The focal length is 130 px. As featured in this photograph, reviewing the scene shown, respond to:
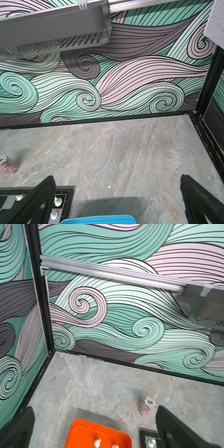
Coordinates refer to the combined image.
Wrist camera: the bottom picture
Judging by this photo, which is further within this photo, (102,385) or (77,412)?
(102,385)

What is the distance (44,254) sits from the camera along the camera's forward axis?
39.8cm

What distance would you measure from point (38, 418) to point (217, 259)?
72.6cm

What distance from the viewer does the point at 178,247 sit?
0.401 m

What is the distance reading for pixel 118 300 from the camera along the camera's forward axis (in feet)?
1.646

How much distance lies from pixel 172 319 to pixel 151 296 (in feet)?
0.446

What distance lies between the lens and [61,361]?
1.892ft

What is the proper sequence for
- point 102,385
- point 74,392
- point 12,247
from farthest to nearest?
point 102,385 → point 74,392 → point 12,247

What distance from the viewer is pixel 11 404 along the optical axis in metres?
0.395

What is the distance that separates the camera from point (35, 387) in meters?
0.469

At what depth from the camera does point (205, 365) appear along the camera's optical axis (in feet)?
2.249

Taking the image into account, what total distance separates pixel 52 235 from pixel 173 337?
58.5 cm

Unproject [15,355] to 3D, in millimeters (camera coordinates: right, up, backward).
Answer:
(-325, -60, -384)

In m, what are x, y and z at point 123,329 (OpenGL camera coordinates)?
(0.048, 0.028, -0.579)

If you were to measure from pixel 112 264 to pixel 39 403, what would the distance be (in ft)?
1.719

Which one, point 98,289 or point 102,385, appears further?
point 102,385

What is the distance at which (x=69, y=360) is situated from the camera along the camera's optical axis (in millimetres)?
592
